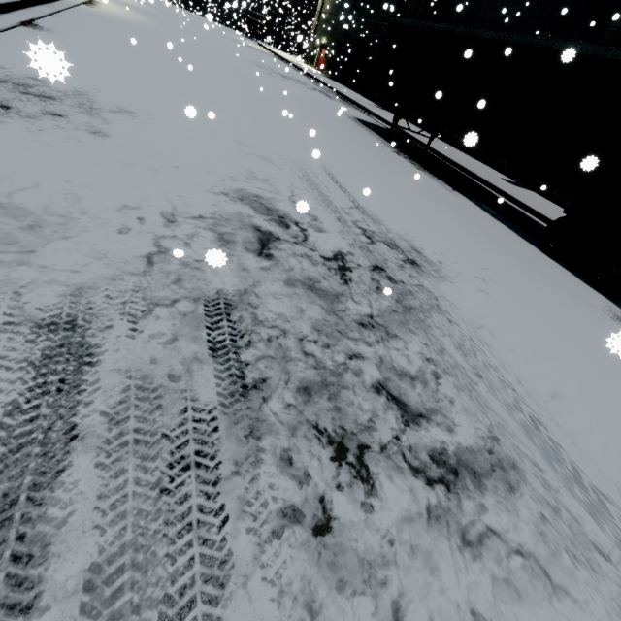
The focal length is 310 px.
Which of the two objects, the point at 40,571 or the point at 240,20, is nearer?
the point at 40,571

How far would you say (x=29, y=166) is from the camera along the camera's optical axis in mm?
3314

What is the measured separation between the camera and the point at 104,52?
8.46 meters

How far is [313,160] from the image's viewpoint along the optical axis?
7.21 m

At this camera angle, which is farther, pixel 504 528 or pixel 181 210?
pixel 181 210

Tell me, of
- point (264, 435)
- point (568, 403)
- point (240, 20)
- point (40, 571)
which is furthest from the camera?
point (240, 20)

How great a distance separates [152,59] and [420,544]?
1365 centimetres

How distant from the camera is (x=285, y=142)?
25.2ft

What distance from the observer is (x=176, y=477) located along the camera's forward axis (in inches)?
64.6

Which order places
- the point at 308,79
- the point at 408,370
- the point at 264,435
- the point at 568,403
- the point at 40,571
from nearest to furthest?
the point at 40,571 → the point at 264,435 → the point at 408,370 → the point at 568,403 → the point at 308,79

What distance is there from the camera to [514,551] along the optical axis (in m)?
1.93

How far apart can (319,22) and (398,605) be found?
47632 millimetres

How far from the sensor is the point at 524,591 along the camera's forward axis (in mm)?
1782

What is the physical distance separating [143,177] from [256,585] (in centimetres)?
432

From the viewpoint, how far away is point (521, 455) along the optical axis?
254 cm

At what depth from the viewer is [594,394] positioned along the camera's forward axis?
360 cm

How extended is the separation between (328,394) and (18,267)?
98.1 inches

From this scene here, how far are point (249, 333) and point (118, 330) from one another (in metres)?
0.93

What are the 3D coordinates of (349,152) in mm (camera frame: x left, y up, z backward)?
(-1163, 4666, -9188)

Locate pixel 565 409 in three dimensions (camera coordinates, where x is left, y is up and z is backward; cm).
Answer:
(-264, -103, -321)

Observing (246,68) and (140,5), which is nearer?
(246,68)

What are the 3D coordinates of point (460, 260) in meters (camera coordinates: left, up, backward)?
(-2.63, 0.88, -5.46)

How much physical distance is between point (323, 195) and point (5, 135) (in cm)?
430
